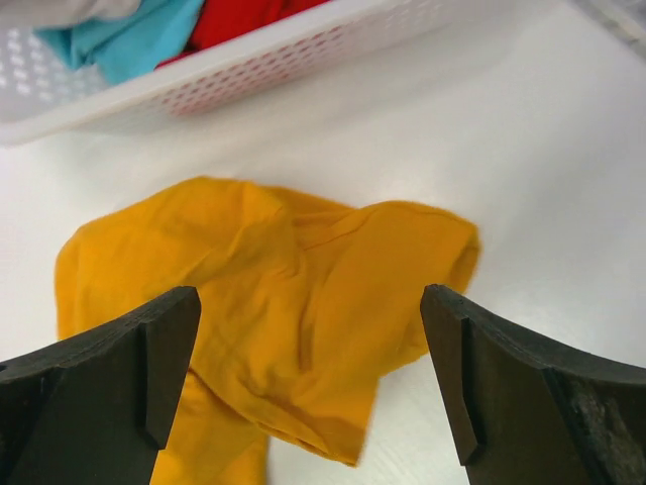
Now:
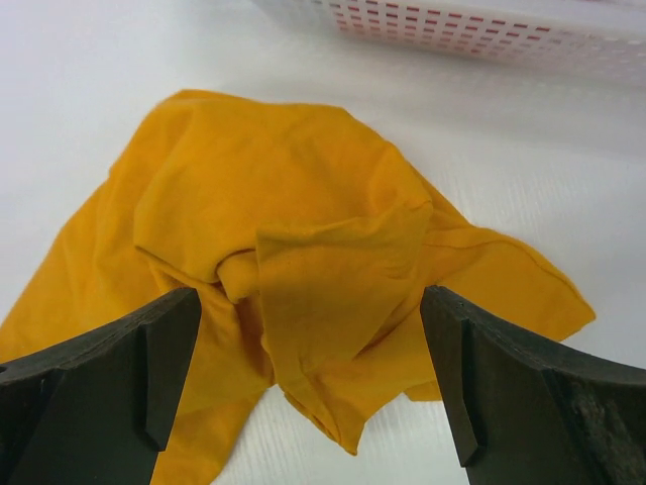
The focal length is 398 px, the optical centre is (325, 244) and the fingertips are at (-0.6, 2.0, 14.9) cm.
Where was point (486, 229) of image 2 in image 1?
[367, 206]
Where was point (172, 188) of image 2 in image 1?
[88, 305]
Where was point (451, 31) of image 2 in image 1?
[261, 71]
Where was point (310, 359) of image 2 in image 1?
[253, 379]
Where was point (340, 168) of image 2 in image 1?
[211, 221]
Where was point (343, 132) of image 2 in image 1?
[202, 193]
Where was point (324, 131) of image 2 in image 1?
[185, 201]
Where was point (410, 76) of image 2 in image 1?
[253, 119]
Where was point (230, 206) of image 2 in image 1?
[132, 295]
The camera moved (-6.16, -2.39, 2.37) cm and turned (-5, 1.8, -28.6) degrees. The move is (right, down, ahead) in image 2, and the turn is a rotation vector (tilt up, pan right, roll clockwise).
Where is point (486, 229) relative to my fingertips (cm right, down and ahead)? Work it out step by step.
Match in image 1: (367, 206)
Lens distortion: small
Without the rotation = (367, 206) rotated by (5, -1.8, 28.6) degrees = (377, 194)
Parallax in x = 377 − 486 = -109 px
Pixels from centre = 377 − 325 = 52 px
Depth = (focal length × move right − pixels from centre × move ahead) / parallax = (398 × (-6.16) − 52 × 2.37) / (-109) = (-2451.68 − 123.24) / (-109) = -2574.92 / (-109) = 23.6 cm
Right of the camera = (x − centre x) × depth / focal length = (486 − 325) × 23.6 / 398 = 9.5 cm
Down from the camera = (y − centre y) × depth / focal length = (229 − 244) × 23.6 / 398 = -0.9 cm
From the fingertips = (right, down, depth) − fingertips = (9.5, -0.9, 23.6) − (-0.6, 2.0, 14.9) = (10.1, -2.9, 8.7) cm
Would closing now pinch that exact spot? no
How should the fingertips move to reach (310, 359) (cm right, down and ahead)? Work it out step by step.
Match in image 1: (253, 379)
Lens distortion: small
Without the rotation = (253, 379) rotated by (5, -1.8, 28.6) degrees = (195, 291)
Parallax in x = 195 − 310 = -115 px
Pixels from centre = 195 − 325 = -130 px
Depth = (focal length × move right − pixels from centre × move ahead) / parallax = (398 × (-6.16) − (-130) × 2.37) / (-115) = (-2451.68 − (-308.1)) / (-115) = -2143.58 / (-115) = 18.6 cm
Right of the camera = (x − centre x) × depth / focal length = (310 − 325) × 18.6 / 398 = -0.7 cm
Down from the camera = (y − centre y) × depth / focal length = (359 − 244) × 18.6 / 398 = 5.4 cm
From the fingertips = (right, down, depth) − fingertips = (-0.7, 5.4, 18.6) − (-0.6, 2.0, 14.9) = (-0.1, 3.4, 3.7) cm
Would closing now pinch that exact spot? no
